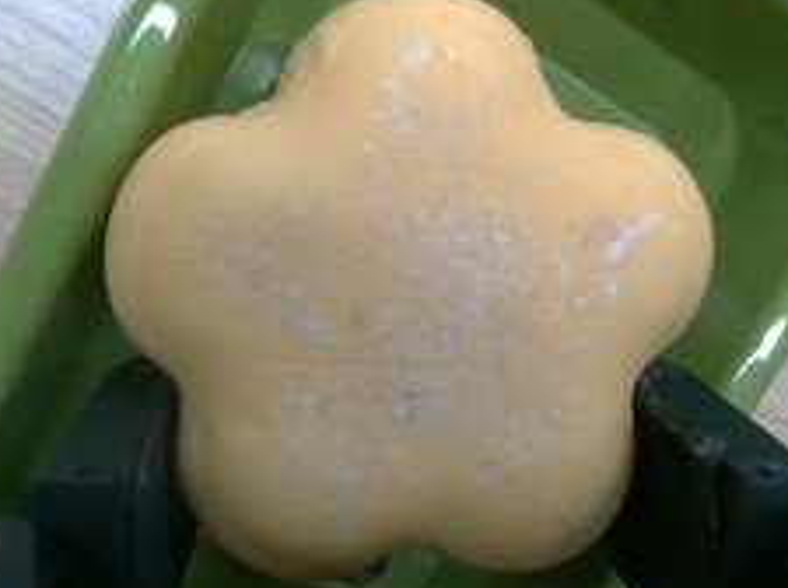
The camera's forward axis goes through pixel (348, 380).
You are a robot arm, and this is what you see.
Question: What is the position of the yellow flower-shaped soap bar in inches, measured from the camera along the axes x right, y down, z forward?
Answer: (0.2, -0.5, 2.8)

